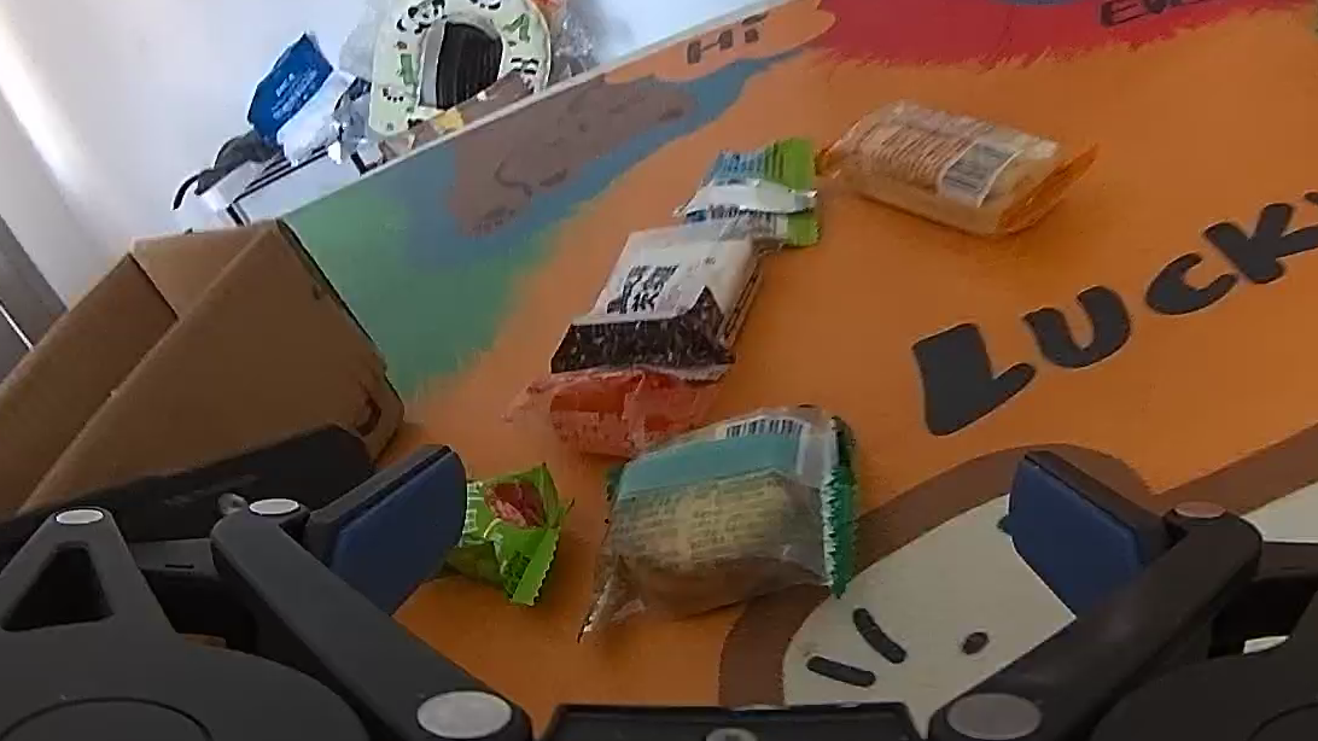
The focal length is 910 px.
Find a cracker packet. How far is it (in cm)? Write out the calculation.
Pixel: (742, 509)
Edges: (606, 534), (856, 493)
Size in pixels = sqrt((856 - 606)^2 + (534 - 493)^2) = 253 px
True size ≈ 6.4 cm
Depth = focal length * true size / size in pixels = 910 * 6.4 / 253 = 23.0 cm
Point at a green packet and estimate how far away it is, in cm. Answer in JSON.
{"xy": [514, 514], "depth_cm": 24.8}
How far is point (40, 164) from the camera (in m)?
2.213
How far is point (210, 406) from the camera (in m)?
0.260
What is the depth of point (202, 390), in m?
0.259
